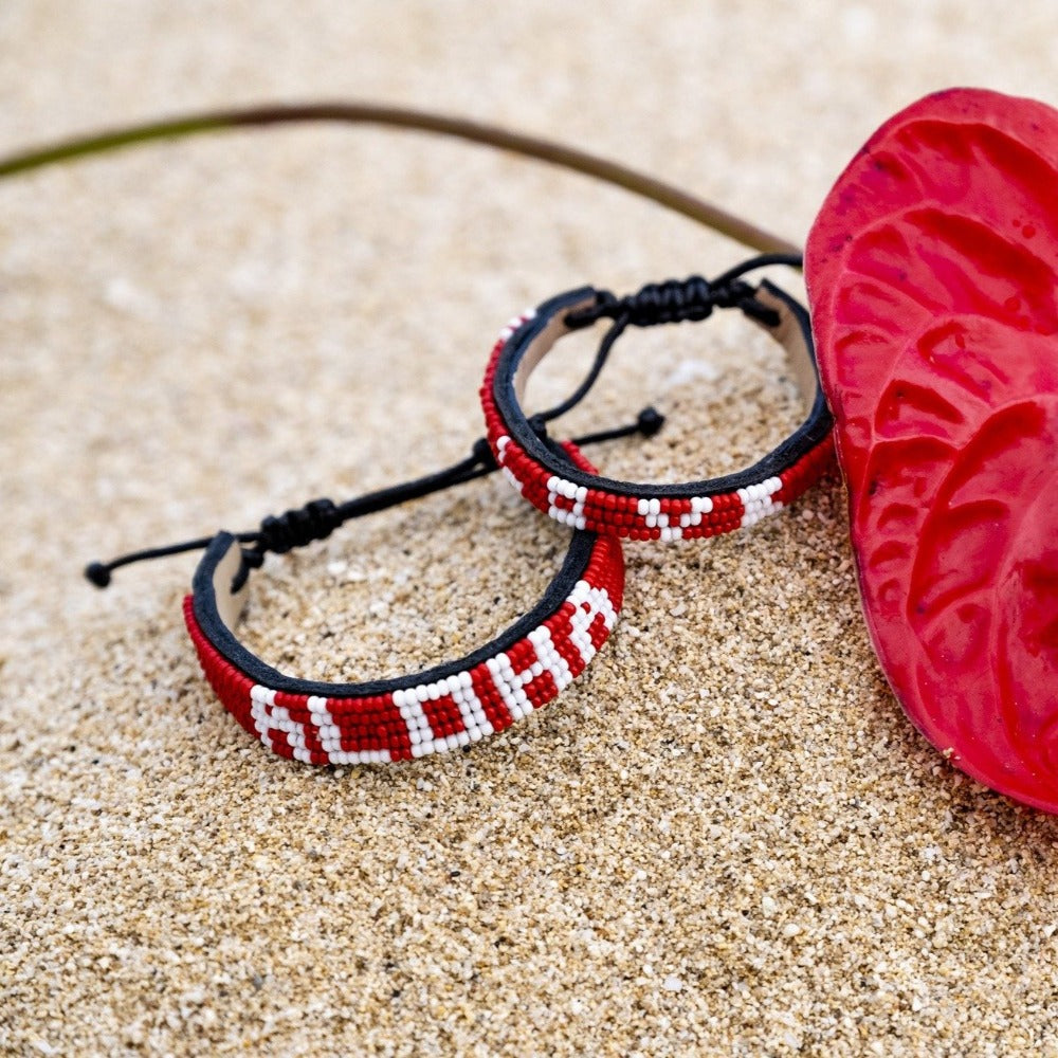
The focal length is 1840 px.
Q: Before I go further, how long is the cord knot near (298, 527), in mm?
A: 14 millimetres
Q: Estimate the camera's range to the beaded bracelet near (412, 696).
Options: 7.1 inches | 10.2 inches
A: 10.2 inches
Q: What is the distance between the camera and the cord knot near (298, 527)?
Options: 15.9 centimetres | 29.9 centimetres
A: 29.9 centimetres
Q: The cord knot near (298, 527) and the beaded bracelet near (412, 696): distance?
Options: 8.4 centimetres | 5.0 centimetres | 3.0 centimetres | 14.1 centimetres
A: 5.0 centimetres
